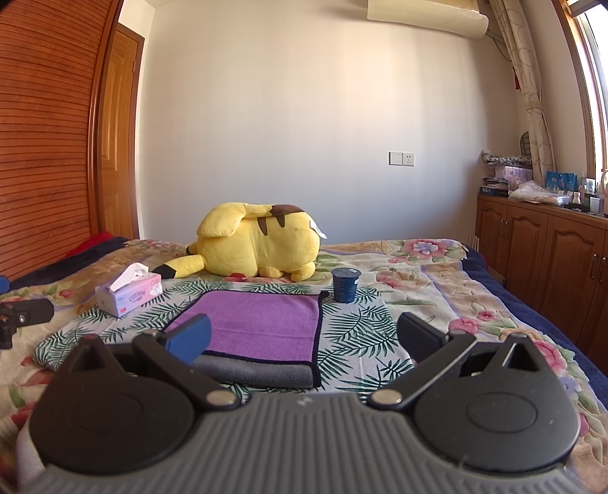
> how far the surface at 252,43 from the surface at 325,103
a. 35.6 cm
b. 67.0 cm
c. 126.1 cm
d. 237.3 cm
b
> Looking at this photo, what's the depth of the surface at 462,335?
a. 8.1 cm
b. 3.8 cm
a
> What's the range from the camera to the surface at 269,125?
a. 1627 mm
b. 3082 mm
a
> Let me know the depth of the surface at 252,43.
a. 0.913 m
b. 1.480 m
b
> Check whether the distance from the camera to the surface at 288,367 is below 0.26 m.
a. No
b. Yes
a
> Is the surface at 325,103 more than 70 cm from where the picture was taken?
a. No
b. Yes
b
